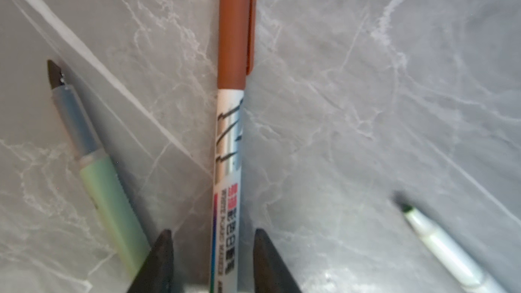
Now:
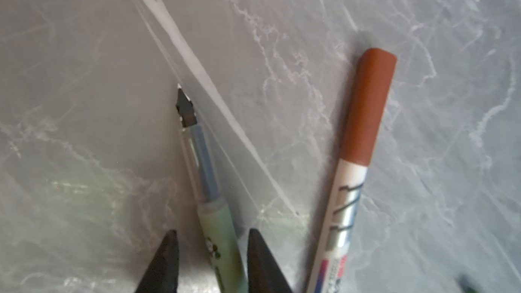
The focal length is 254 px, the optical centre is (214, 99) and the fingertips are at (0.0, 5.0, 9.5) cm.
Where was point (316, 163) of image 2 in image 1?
[201, 101]
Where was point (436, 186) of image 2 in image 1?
[343, 98]
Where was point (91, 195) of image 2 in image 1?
[2, 171]
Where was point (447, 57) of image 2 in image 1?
out of view
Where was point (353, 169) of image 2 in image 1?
[225, 94]
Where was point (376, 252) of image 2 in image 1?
[287, 182]
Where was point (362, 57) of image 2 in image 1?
out of view
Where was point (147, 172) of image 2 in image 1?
[45, 142]
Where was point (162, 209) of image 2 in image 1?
[63, 173]
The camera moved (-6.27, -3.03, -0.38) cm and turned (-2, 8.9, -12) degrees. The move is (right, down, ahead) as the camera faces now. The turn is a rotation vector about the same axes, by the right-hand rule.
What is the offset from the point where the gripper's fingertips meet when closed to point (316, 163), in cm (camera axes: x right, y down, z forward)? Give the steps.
Same point in image 1: (201, 101)
Lens distortion: small
With the camera's turn undone = (201, 101) rotated by (2, -8.9, 12) degrees = (162, 85)
Shift in x = 162 − 316 = -154 px
Pixels from centre = 162 − 214 = -52 px
Depth = (focal length × move right − pixels from centre × move ahead) ÷ shift = (254 × (-6.27) − (-52) × (-0.38)) ÷ (-154) = (-1592.58 − 19.76) ÷ (-154) = -1612.34 ÷ (-154) = 10.5 cm
Right of the camera = (x − centre x) × depth ÷ focal length = (316 − 214) × 10.5 ÷ 254 = 4.2 cm
Down from the camera = (y − centre y) × depth ÷ focal length = (163 − 99) × 10.5 ÷ 254 = 2.6 cm
Offset = (right, down, depth) − fingertips = (4.2, 2.6, 10.5) − (0.0, 5.0, 9.5) = (4.2, -2.4, 1.0) cm
If I closed now, would that point be between the fingertips? no
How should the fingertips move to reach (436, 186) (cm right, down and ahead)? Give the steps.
Same point in image 1: (343, 98)
Lens distortion: small
With the camera's turn undone = (343, 98) rotated by (2, -8.9, 12) degrees = (295, 111)
Shift in x = 295 − 436 = -141 px
Pixels from centre = 295 − 214 = 81 px
Depth = (focal length × move right − pixels from centre × move ahead) ÷ shift = (254 × (-6.27) − 81 × (-0.38)) ÷ (-141) = (-1592.58 − (-30.78)) ÷ (-141) = -1561.8 ÷ (-141) = 11.1 cm
Right of the camera ≈ 9.7 cm
Down from the camera ≈ 3.5 cm
Offset = (right, down, depth) − fingertips = (9.7, 3.5, 11.1) − (0.0, 5.0, 9.5) = (9.7, -1.5, 1.6) cm
If I closed now, would that point be between the fingertips? no
